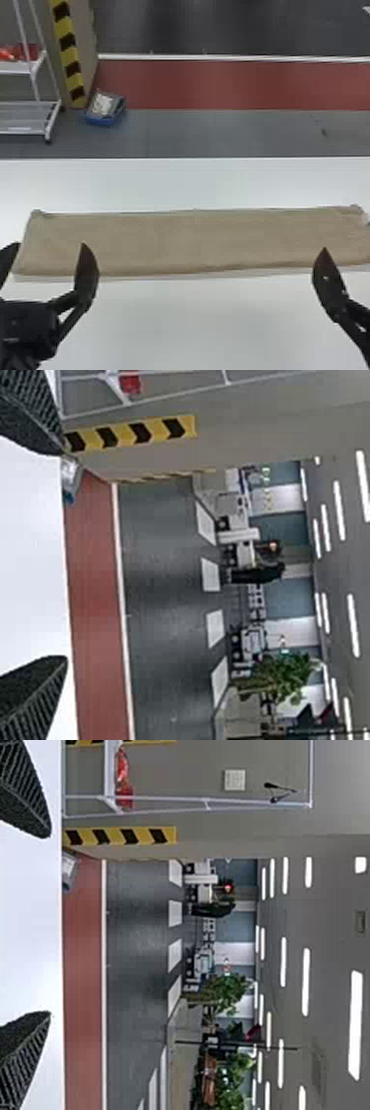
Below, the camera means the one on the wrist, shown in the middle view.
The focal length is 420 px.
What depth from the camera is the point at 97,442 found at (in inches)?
94.56

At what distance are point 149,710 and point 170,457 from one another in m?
2.238

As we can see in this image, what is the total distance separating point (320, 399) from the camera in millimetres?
2096

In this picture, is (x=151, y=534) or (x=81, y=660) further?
(x=151, y=534)

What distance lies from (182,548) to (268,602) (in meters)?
4.786

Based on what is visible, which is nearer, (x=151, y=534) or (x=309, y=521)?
(x=151, y=534)

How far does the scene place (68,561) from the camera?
2.577m

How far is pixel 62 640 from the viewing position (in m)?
0.657

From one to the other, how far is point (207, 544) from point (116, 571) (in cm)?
444.0

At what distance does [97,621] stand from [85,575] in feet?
1.097

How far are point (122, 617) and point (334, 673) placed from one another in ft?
22.857

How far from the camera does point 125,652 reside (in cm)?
335.7

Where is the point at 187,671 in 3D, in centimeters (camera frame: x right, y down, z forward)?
(4.5, 143.3, 517.6)

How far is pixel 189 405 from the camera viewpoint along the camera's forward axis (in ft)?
7.393

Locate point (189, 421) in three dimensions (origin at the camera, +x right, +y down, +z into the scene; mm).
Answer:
(29, -721, 2257)

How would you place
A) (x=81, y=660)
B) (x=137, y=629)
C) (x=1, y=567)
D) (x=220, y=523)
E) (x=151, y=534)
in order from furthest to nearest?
1. (x=220, y=523)
2. (x=151, y=534)
3. (x=137, y=629)
4. (x=81, y=660)
5. (x=1, y=567)

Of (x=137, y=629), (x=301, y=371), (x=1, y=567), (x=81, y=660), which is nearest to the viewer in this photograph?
(x=1, y=567)

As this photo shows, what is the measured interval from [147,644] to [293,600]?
21.551 feet

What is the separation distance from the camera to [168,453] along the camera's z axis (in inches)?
102.56

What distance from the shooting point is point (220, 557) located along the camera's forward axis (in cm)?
924.0

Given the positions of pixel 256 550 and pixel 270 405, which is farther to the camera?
pixel 256 550

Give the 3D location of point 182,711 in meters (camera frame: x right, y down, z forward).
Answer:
(-0.024, 1.754, 4.701)

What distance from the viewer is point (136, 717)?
3.388 meters
